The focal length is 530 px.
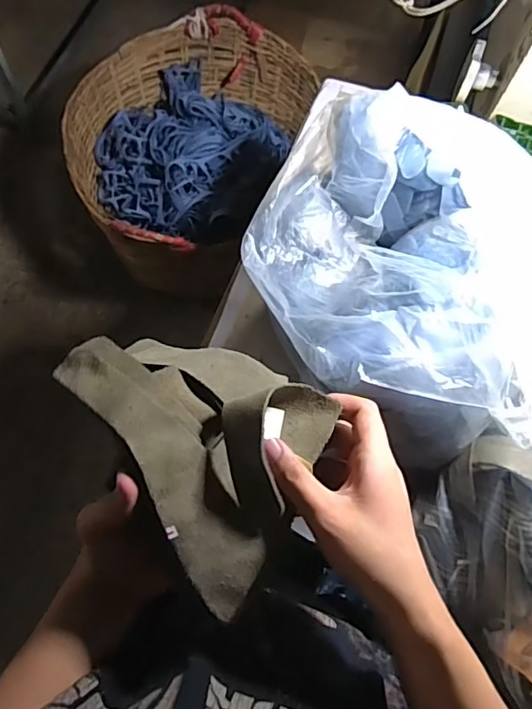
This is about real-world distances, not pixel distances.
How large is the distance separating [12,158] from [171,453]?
5.840 feet

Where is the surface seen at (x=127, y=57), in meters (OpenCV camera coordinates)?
(-0.358, -0.771, 1.384)

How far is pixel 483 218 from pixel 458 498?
0.276 meters

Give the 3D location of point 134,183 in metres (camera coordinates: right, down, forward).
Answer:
(-0.342, -0.447, 1.394)

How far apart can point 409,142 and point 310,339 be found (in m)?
0.221

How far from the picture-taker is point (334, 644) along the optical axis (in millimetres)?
427

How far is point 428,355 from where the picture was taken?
43.4 cm

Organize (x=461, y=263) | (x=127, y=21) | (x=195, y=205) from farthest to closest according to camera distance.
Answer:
(x=127, y=21) → (x=195, y=205) → (x=461, y=263)

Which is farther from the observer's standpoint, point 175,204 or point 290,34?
point 290,34

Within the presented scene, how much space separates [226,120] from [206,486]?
49.59 inches

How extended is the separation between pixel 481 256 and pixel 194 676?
1.325 ft

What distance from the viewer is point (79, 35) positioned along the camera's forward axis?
1979 mm

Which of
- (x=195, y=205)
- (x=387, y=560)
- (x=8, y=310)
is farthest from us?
(x=8, y=310)

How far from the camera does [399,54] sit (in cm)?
197.6

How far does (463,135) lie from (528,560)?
38.7 centimetres

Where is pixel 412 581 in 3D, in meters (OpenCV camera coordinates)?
(0.089, 0.139, 0.326)

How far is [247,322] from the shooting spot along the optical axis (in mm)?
723

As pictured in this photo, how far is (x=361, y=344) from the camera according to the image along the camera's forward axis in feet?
1.446

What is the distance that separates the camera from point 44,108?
1.729 meters

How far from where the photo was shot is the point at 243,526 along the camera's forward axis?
1.145 ft

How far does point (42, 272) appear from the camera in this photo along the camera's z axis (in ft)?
5.471

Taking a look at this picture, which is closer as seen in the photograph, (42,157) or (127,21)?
(42,157)

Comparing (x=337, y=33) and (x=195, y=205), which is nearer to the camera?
(x=195, y=205)
